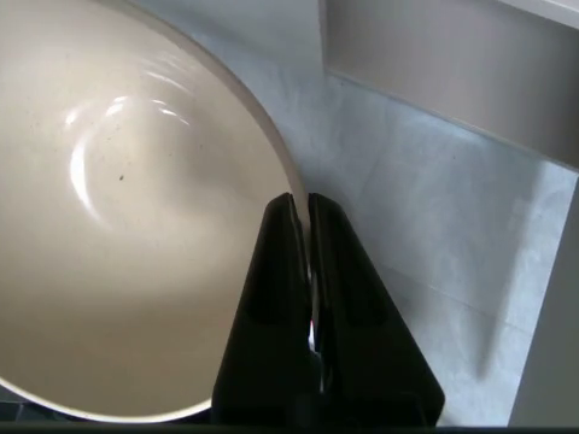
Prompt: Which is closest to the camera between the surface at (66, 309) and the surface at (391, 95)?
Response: the surface at (66, 309)

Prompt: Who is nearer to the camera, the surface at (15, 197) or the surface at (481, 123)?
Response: the surface at (15, 197)

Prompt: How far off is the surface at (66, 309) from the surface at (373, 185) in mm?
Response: 592 mm

